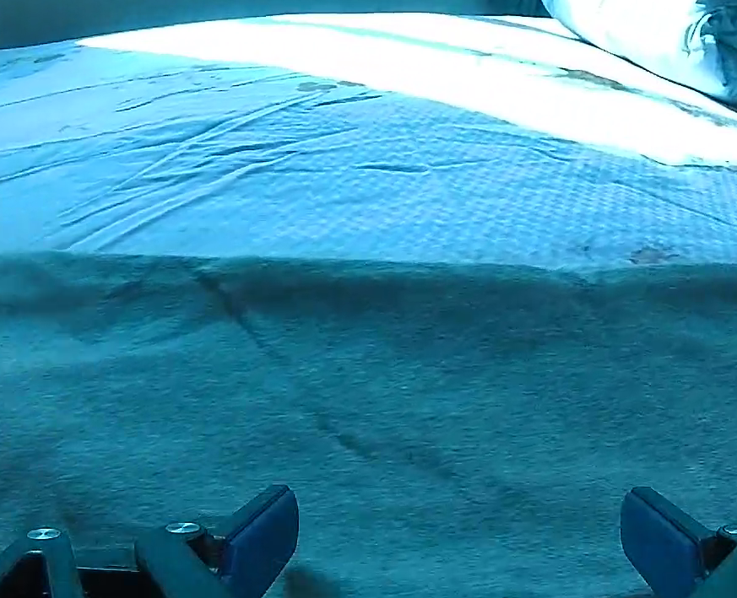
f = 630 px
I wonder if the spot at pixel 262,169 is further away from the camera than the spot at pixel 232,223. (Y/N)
Y
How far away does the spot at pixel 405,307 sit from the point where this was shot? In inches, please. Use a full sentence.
The range from the camera to the spot at pixel 405,307 is 10.2 inches.
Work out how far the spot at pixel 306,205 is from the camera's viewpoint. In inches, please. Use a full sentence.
In this image, the depth of the spot at pixel 306,205 is roughly 14.9 inches.
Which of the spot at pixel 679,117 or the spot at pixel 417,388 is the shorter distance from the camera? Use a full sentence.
Checking the spot at pixel 679,117 against the spot at pixel 417,388, the one with less depth is the spot at pixel 417,388.
